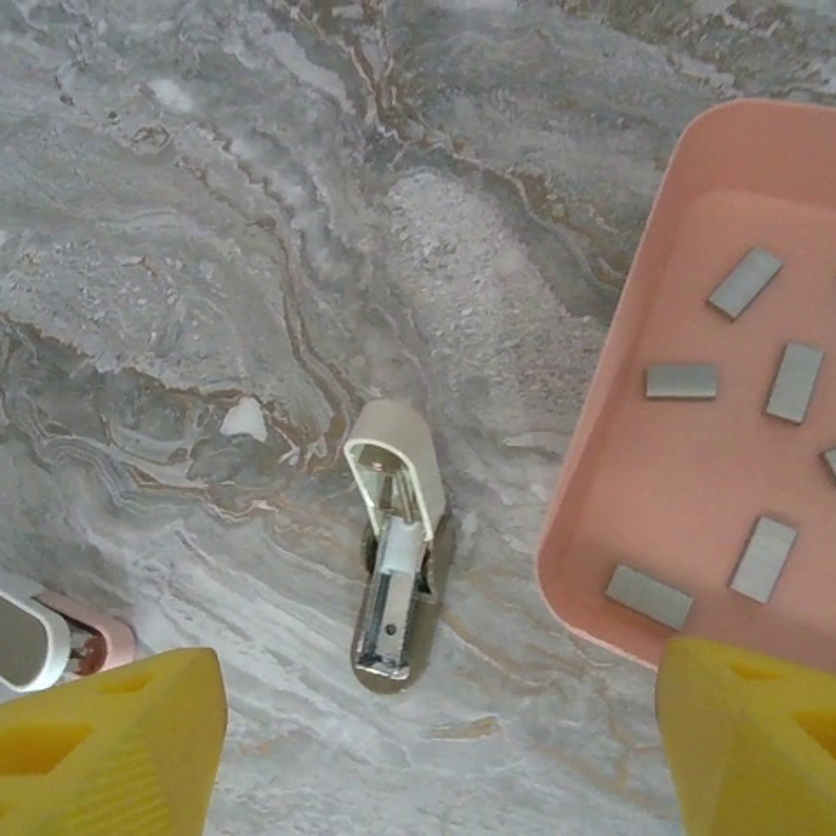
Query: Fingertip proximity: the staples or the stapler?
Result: The stapler.
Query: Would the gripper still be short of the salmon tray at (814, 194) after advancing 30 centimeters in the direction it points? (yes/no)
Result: No.
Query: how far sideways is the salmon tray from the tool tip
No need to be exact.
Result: Right 14 centimeters.
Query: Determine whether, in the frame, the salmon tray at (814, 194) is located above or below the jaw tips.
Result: Above.
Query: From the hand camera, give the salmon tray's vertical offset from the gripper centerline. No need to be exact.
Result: Up 4 centimeters.
